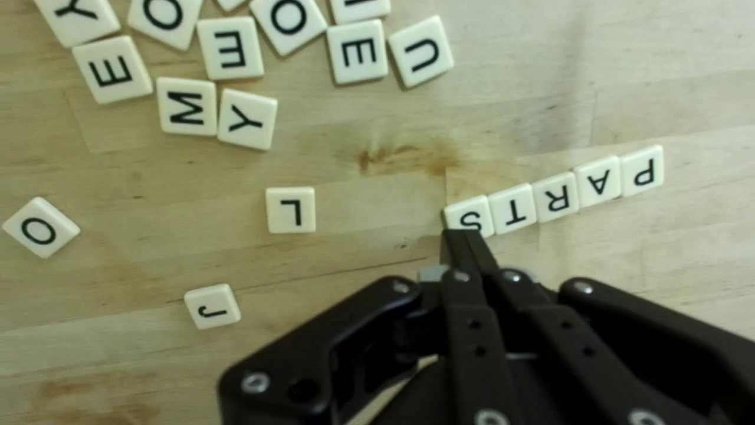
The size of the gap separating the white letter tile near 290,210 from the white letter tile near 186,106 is 3 centimeters.
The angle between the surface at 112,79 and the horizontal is 2 deg.
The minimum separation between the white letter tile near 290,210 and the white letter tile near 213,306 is 3 centimeters.
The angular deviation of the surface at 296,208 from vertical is 88 deg.
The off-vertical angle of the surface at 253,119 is 89 deg.
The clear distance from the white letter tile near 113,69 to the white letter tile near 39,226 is 5 centimeters.
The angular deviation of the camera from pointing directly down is 26 deg.
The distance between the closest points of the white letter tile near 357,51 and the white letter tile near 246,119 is 2 centimeters.
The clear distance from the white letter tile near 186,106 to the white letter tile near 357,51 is 4 centimeters.
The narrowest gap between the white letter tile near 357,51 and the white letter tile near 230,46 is 2 centimeters.
